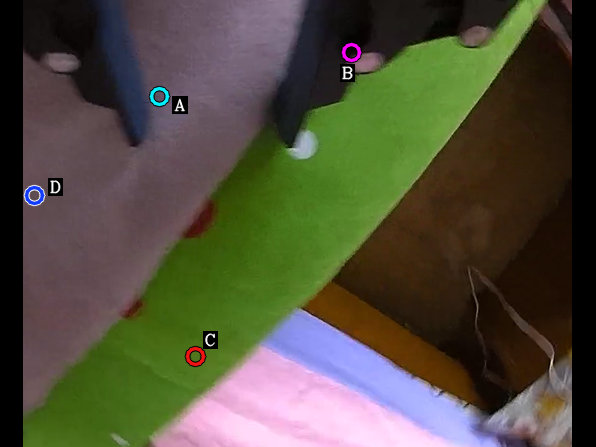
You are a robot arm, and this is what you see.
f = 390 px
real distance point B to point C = 148 mm
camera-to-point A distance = 101 mm
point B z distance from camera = 77 mm
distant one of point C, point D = Point C
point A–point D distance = 59 mm
